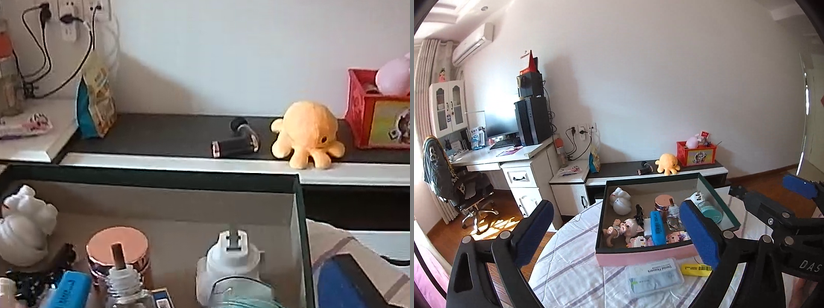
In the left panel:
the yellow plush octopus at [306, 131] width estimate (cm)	16
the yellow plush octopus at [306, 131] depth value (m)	1.08
